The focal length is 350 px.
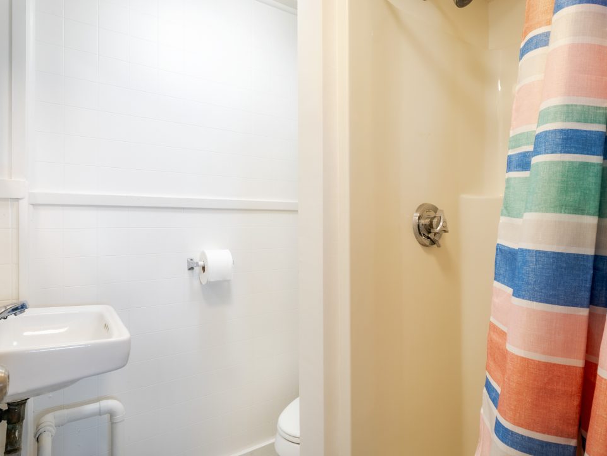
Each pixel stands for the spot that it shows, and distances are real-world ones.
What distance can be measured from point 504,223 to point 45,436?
5.33 ft

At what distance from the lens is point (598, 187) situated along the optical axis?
449mm

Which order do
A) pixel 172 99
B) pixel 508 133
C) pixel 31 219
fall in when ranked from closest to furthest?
pixel 508 133 < pixel 31 219 < pixel 172 99

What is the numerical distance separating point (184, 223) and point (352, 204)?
1099 mm

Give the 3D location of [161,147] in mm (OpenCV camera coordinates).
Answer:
(-623, -356, 1596)

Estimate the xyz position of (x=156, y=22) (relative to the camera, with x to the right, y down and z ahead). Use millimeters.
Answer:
(-633, -888, 1565)

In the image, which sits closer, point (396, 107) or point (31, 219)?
point (396, 107)

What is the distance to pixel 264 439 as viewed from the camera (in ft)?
6.09

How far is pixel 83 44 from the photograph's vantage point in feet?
4.73

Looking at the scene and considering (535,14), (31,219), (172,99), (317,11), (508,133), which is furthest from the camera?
(172,99)

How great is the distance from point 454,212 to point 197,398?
1.42 m

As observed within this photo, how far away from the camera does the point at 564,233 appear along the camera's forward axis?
451 mm

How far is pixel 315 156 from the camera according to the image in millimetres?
762

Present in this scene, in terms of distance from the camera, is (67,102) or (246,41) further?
(246,41)

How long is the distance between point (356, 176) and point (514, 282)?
36 cm

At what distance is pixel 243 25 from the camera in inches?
69.4

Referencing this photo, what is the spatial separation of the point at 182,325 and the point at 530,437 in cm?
146

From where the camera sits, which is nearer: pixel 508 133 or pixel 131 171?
pixel 508 133

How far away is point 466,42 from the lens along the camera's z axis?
1006 millimetres

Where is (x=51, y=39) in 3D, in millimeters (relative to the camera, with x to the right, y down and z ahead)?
(-951, -713, 1390)

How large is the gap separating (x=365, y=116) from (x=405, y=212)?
0.25m

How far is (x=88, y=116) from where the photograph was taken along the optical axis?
1460 mm

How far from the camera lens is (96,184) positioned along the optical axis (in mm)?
1470
